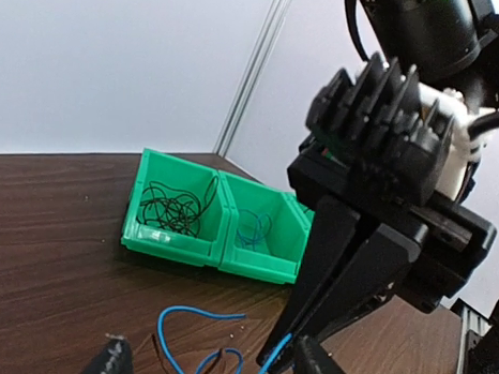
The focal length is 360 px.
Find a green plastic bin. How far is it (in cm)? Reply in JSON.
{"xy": [180, 174], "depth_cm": 55.0}
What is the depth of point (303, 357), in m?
0.083
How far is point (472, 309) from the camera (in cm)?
59.0
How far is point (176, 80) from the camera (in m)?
0.757
